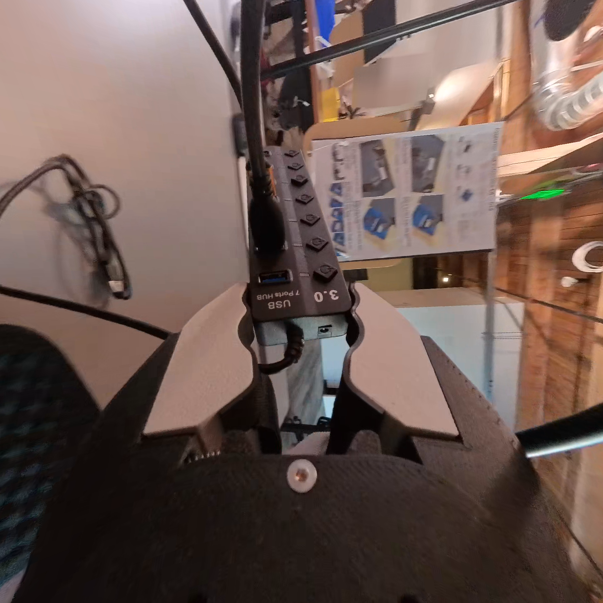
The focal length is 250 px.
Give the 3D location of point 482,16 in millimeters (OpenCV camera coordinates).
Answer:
(2577, -4067, 3606)

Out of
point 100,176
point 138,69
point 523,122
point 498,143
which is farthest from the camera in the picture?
point 523,122

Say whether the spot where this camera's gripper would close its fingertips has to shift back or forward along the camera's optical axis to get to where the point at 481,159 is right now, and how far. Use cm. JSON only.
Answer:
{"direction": "forward", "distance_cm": 44.4}

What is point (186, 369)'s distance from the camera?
78mm

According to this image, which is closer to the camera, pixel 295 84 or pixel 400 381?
pixel 400 381

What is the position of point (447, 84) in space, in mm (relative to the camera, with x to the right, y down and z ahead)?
(2349, -3492, 4074)

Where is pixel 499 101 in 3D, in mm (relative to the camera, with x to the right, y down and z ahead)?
(2897, -2929, 3701)

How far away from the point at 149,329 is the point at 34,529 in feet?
0.628

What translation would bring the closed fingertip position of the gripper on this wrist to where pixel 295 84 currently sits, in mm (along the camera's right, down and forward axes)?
(-40, -1430, 1531)

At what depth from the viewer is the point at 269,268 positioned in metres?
0.122

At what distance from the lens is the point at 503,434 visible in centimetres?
6.1

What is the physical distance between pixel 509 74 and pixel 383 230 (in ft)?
17.173

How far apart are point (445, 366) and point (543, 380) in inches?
206.17

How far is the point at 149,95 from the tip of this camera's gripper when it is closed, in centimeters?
39.6

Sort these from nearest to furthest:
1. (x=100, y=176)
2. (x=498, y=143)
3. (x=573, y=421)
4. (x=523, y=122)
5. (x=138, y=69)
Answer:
(x=573, y=421), (x=100, y=176), (x=138, y=69), (x=498, y=143), (x=523, y=122)

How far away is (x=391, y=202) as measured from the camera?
601 millimetres

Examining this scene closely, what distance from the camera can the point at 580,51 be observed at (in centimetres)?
251.3

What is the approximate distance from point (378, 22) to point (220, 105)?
1.708m

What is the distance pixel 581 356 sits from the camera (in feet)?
10.089

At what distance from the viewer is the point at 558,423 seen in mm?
71

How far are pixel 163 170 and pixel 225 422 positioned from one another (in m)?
0.411

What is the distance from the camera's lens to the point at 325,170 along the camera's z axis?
23.24 inches

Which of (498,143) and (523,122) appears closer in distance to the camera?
(498,143)

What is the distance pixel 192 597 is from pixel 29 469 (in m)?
0.268

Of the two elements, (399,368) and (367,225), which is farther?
(367,225)

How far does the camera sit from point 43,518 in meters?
0.204

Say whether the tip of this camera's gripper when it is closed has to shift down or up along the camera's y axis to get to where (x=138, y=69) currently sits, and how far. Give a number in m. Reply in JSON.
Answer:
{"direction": "up", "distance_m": 0.294}
